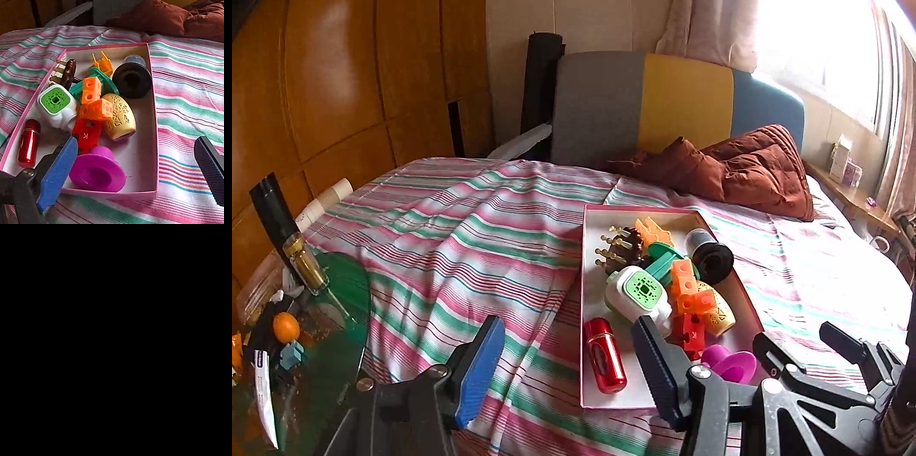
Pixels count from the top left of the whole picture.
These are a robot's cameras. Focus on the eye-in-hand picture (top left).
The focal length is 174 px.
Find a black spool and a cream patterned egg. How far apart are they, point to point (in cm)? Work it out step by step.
Black spool: at (132, 76), depth ≈ 25.2 cm
Cream patterned egg: at (121, 116), depth ≈ 20.6 cm
Gap in the image plane ≈ 5.4 cm
Depth gap = 25.2 − 20.6 = 4.6 cm
Total distance = √(gap in the image plane² + depth gap²) = √(5.4² + 4.6²) = 7.1 cm
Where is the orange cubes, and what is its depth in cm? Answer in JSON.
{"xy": [94, 98], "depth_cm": 21.1}
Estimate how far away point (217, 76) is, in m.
0.32
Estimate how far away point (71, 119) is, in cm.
20.7
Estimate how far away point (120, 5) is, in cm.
97.9
